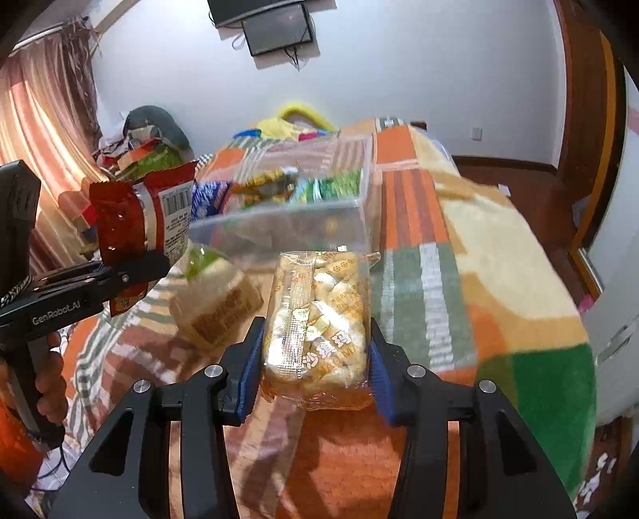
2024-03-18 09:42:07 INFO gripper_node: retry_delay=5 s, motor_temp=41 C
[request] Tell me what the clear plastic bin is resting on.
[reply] The multicoloured bed cover
[request] In three-dimensional space, how far apart are the blanket at (499, 256) and the spot at (216, 304) (centimeters)? Answer in a sentence.
[reply] The direct distance between the blanket at (499, 256) and the spot at (216, 304) works out to 24.8 cm.
[request] Please tell me whether the blanket at (499, 256) or pixel (391, 194) is farther from the camera. Answer in a sentence.
[reply] Given the blanket at (499, 256) and pixel (391, 194), the farther one from the lens is pixel (391, 194).
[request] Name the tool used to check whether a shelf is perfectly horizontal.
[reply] A spirit level
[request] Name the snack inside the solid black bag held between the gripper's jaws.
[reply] The bag between the jaws is clear, not solid black, and it shows pale, puffy pieces inside.
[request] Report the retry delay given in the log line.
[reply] 5 s
[request] Has pixel (206, 121) got more than 100 cm of space between it and the camera?
[reply] Yes.
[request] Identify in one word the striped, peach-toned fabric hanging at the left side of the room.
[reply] Curtain
[request] If you measured straight from pixel (431, 132) to pixel (264, 428) with a ruler, what would you get (centimeters)? Answer in a sentence.
[reply] The 3D distance between pixel (431, 132) and pixel (264, 428) comes to 178.3 cm.
